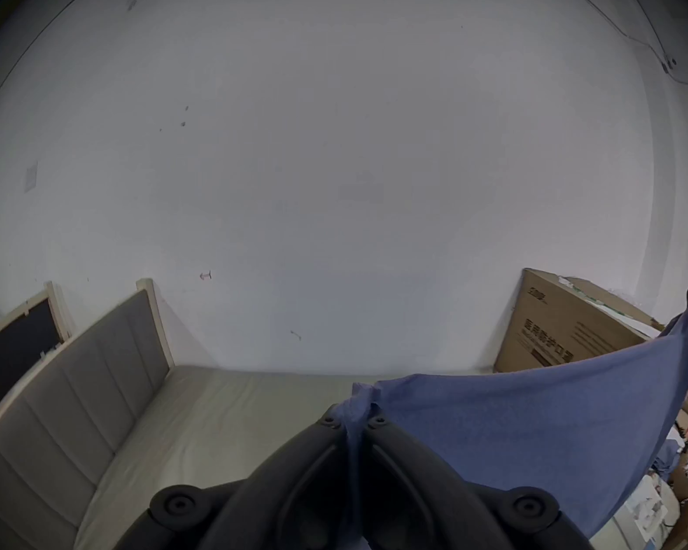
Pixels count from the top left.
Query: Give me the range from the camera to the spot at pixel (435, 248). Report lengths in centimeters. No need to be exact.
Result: Roughly 84 cm.
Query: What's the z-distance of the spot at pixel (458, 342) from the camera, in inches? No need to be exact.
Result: Roughly 38 in.
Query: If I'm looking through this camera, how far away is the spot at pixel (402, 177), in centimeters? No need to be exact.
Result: Roughly 76 cm.
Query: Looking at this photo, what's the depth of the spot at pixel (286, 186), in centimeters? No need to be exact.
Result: Roughly 75 cm.
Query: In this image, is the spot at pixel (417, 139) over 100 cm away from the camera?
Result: No.
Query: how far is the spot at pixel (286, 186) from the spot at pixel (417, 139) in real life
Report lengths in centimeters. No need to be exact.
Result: Roughly 45 cm.
